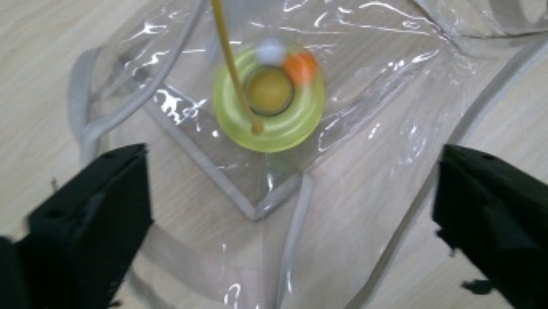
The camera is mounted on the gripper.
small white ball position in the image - x=269, y=50
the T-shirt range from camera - not visible
